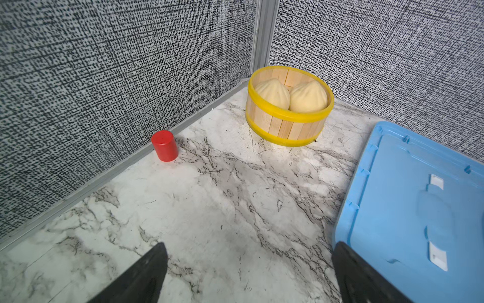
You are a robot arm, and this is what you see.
(1) Thinking about their actual sizes, which is smaller, the red cup or the yellow steamer basket at pixel column 286, row 127?
Solution: the red cup
(2) Taking the red cup as the fixed target, in which direction, right or left, must the blue lid travel within the frame?
Solution: left
(3) What displacement of the blue lid at pixel column 411, row 218, in camera-frame left/right, up/down and forward/back, would make it coincide with the yellow steamer basket at pixel column 286, row 127? Give it in cm.
Solution: 17.1 centimeters left, 12.8 centimeters up and 4.1 centimeters forward
(4) To get to the blue lid, what vertical direction in the photo does the red cup need to move in?
Solution: down
